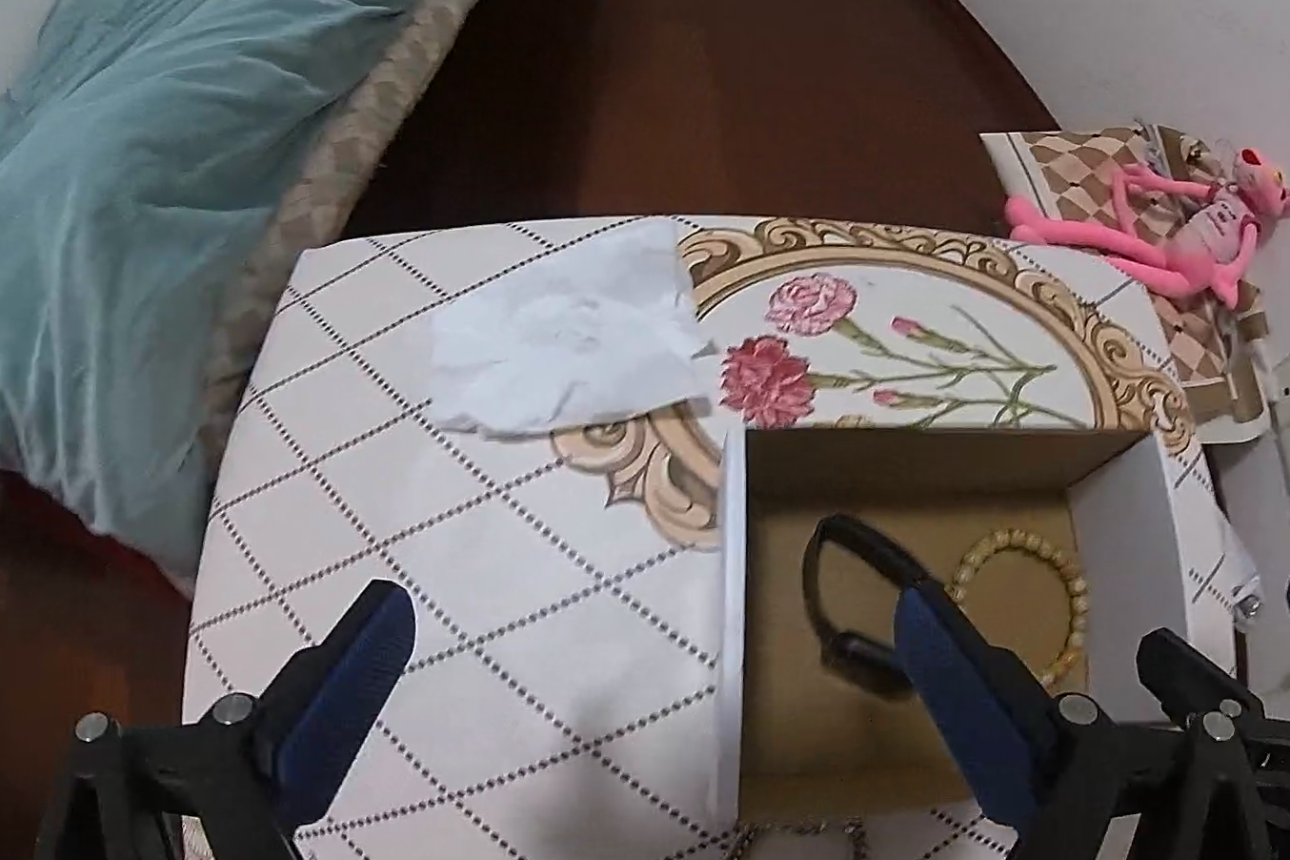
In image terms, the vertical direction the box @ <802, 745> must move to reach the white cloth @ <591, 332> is up.
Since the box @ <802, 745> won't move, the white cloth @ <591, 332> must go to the right in the image to meet it.
